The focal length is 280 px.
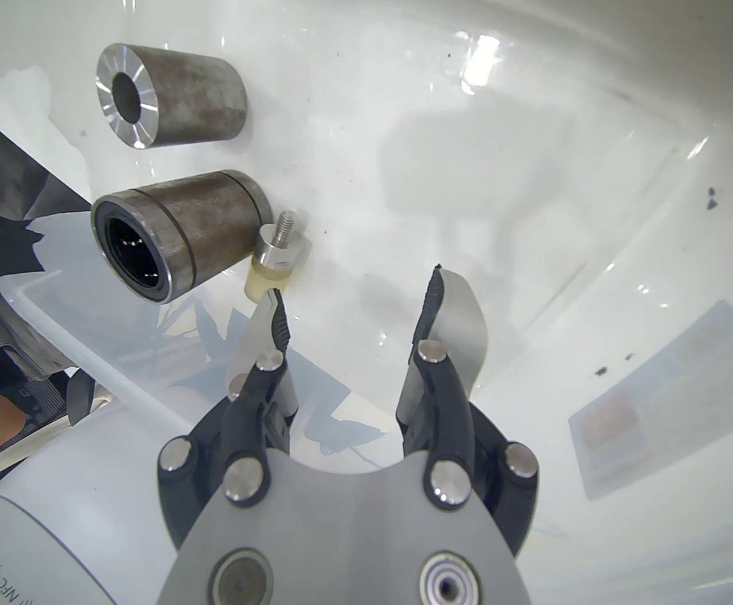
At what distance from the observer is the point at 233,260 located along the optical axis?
5.82 inches

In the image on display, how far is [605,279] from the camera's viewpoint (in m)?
0.11

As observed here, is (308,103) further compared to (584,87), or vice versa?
(308,103)

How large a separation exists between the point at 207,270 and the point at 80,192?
0.711 feet

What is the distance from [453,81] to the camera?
99 mm

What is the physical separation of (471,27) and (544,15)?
24 millimetres

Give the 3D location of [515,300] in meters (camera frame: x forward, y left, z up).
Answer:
(0.131, -0.078, -0.004)

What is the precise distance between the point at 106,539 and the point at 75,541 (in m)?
0.02

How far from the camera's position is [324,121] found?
0.12 m

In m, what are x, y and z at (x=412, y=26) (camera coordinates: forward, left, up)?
(0.095, -0.021, 0.099)

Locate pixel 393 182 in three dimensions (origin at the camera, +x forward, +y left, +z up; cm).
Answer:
(12.7, -1.8, 5.1)

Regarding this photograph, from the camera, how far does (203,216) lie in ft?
0.41

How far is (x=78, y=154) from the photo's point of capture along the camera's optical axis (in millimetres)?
206

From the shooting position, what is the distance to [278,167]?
146 mm

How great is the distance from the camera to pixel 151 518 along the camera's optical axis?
0.674 feet

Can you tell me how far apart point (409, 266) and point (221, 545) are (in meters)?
0.13

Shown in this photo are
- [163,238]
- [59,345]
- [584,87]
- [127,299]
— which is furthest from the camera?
[127,299]

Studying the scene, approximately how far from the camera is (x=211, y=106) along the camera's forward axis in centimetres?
11.8

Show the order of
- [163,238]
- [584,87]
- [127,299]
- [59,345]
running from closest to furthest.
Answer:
[584,87] < [163,238] < [59,345] < [127,299]

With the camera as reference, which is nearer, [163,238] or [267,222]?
[163,238]

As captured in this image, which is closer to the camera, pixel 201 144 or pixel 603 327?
pixel 603 327

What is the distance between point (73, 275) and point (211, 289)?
0.278 ft

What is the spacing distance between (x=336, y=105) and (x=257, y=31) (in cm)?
4.9
